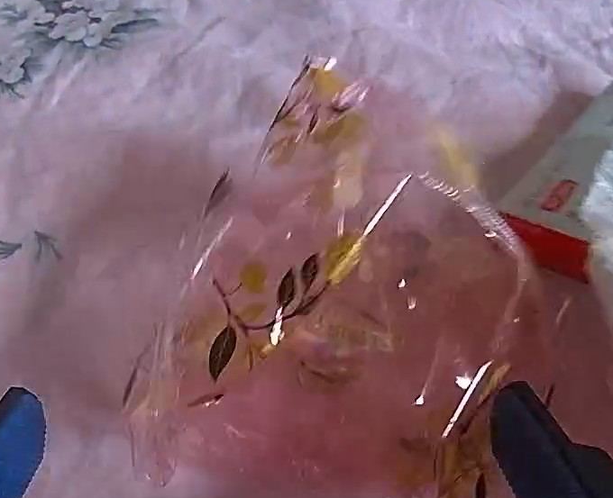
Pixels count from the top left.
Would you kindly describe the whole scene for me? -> A shiny, transparent piece of plastic with a leafy branch pattern rests on a soft, flower-patterned cloth. Part of another item with a coloured edge is visible on the right, next to something white and fluffy. The tips of two gripper fingers appear near the bottom corners.
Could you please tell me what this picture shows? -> It shows a crinkled, see-through plastic item printed with leaves, lying on a pale cloth between two gripper fingers.
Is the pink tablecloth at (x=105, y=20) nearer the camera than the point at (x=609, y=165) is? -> No
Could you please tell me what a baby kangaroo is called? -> A baby kangaroo is called a joey.
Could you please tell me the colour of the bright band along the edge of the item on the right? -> The band is red.
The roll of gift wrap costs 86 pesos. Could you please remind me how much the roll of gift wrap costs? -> The roll of gift wrap costs 86 pesos.
